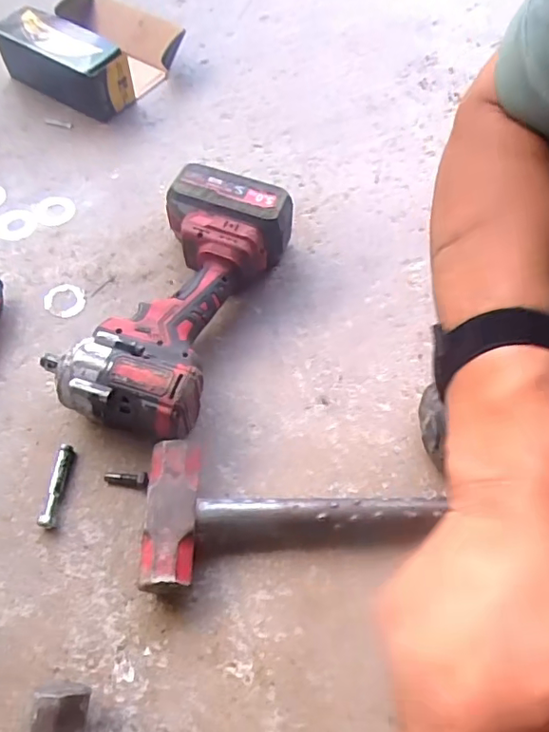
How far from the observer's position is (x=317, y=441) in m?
0.484

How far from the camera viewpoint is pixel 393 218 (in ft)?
2.002

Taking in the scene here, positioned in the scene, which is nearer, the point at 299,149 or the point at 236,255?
the point at 236,255

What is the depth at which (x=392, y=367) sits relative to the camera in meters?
0.523

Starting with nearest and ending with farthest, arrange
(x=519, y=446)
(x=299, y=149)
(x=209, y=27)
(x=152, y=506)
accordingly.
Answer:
(x=519, y=446) < (x=152, y=506) < (x=299, y=149) < (x=209, y=27)

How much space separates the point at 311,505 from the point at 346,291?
0.230m

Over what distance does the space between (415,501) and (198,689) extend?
0.208 metres

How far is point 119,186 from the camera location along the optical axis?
2.040 feet

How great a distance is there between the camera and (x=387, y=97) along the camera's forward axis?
2.364 feet

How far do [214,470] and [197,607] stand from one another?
0.344 feet

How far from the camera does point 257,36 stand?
789 mm

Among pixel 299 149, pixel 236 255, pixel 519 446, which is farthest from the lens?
pixel 299 149

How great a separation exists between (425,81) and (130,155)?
42.7 cm

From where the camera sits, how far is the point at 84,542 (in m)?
0.435

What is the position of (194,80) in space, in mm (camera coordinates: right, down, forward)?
(-109, -387, 722)

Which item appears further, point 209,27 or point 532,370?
point 209,27

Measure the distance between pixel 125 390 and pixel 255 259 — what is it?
179mm

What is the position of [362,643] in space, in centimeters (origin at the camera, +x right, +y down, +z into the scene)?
(6.3, 20.1, 40.9)

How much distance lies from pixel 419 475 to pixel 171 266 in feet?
1.042

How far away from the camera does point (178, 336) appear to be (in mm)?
471

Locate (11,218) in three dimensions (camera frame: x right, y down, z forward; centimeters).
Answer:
(-28.9, -16.2, 59.0)

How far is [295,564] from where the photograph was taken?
17.09 inches

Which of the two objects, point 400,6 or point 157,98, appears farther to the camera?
point 400,6
